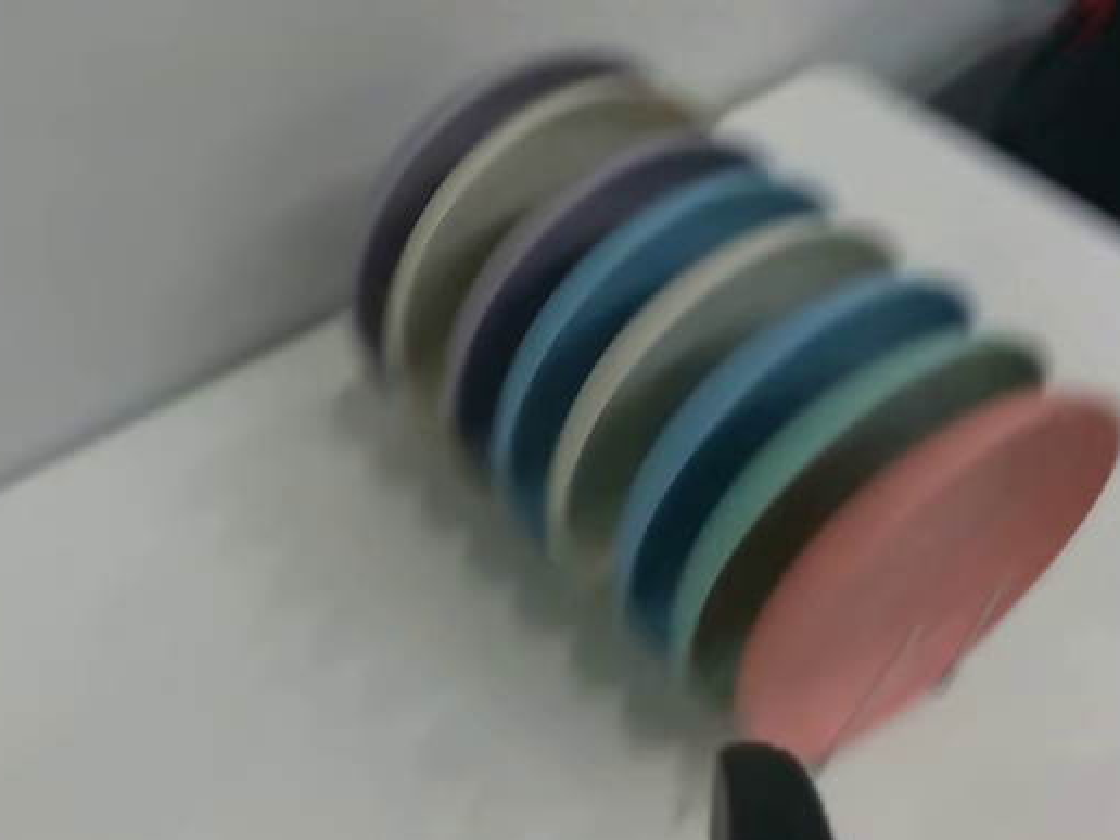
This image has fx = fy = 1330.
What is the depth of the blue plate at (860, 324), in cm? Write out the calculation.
Real span ≈ 14.6 cm
Edge pixels: (617, 579), (906, 278)
Apparent span = √((906 - 617)² + (579 - 278)²) = 417 px
Distance = focal length × real span / apparent span = 1330 × 14.6 / 417 = 46.6 cm
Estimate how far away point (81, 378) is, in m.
0.627
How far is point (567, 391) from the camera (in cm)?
49.5
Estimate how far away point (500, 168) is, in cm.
51.6
